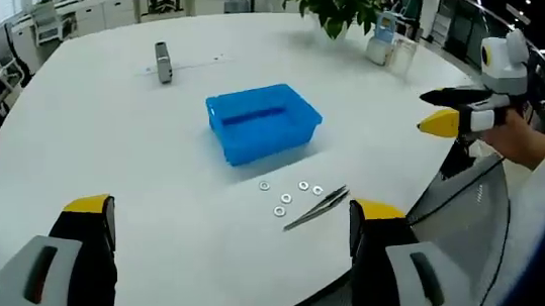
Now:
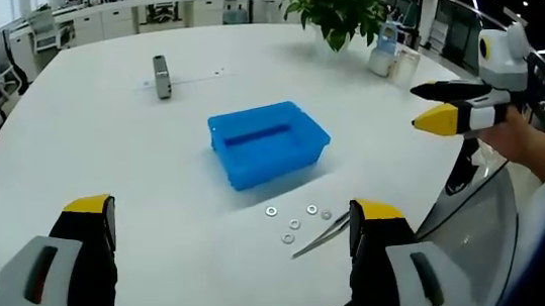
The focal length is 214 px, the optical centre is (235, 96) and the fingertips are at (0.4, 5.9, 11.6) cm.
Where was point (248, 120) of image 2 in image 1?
[245, 101]
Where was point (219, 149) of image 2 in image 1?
[217, 129]
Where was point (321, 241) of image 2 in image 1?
[312, 215]
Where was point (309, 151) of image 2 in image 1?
[303, 131]
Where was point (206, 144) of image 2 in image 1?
[205, 125]
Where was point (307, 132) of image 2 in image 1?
[301, 113]
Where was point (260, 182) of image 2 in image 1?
[255, 158]
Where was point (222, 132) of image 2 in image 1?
[220, 112]
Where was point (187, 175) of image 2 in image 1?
[186, 153]
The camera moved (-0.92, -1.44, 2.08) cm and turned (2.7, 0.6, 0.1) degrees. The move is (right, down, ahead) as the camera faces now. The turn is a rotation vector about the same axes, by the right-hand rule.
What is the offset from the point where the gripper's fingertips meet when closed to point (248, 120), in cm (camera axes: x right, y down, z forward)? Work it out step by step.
Same point in image 1: (245, 101)
Lens distortion: small
With the camera's turn undone = (245, 101) rotated by (-2.7, -0.6, -0.1) degrees = (243, 111)
Parallax in y = 111 − 120 = -9 px, too small to triangulate
Estimated depth ≈ 36.7 cm
Right of the camera = (x − centre x) × depth / focal length = (248 − 235) × 36.7 / 214 = 2.2 cm
Down from the camera = (y − centre y) × depth / focal length = (120 − 96) × 36.7 / 214 = 4.1 cm
From the fingertips = (right, down, depth) − fingertips = (2.2, 4.1, 36.7) − (0.4, 5.9, 11.6) = (1.8, -1.8, 25.1) cm
Is that point where the fingertips would close? no
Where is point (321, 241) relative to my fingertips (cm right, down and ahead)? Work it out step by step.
Same point in image 1: (312, 215)
Lens distortion: too large to triangulate
Estimated depth ≈ 21.1 cm
Right of the camera ≈ 11.0 cm
Down from the camera ≈ 18.5 cm
From the fingertips = (right, down, depth) − fingertips = (11.0, 18.5, 21.1) − (0.4, 5.9, 11.6) = (10.6, 12.6, 9.5) cm
Is that point where the fingertips would close? no
